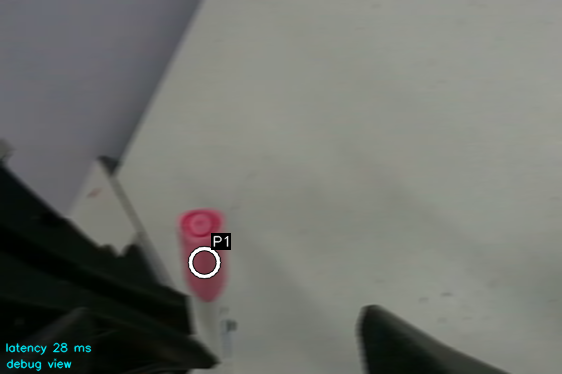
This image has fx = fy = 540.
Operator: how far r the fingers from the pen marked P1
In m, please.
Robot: 0.017 m.
